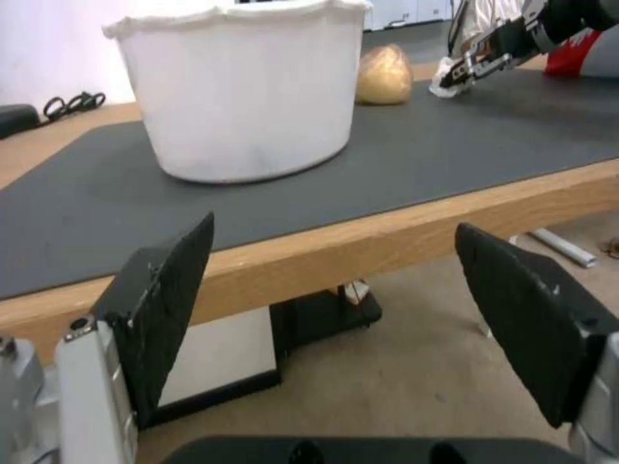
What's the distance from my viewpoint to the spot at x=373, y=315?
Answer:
Maybe 122.6 cm.
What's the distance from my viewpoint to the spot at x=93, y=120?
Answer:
Maybe 54.2 cm.
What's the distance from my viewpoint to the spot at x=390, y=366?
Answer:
Maybe 108.9 cm.
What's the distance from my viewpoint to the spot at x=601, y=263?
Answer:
Maybe 144.0 cm.
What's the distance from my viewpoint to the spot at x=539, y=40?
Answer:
Maybe 36.6 cm.
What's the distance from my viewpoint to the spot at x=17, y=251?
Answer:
Maybe 19.4 cm.
